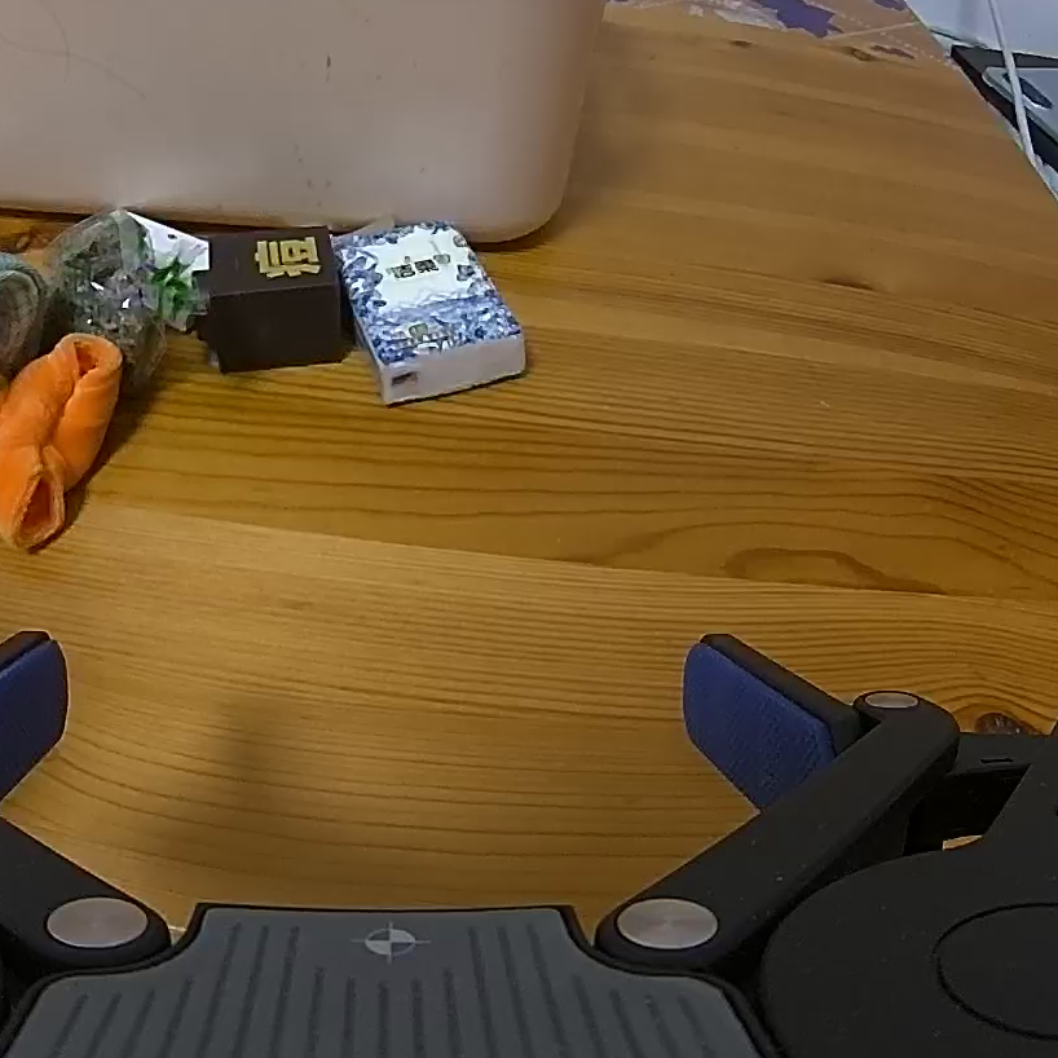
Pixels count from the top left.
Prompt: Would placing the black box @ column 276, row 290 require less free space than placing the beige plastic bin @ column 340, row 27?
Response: yes

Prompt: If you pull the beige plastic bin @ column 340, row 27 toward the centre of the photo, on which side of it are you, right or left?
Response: right

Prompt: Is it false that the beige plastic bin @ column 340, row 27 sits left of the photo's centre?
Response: no

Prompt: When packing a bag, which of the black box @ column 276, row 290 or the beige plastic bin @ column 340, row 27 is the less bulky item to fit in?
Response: the black box

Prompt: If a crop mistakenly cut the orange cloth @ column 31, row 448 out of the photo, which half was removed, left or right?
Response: left

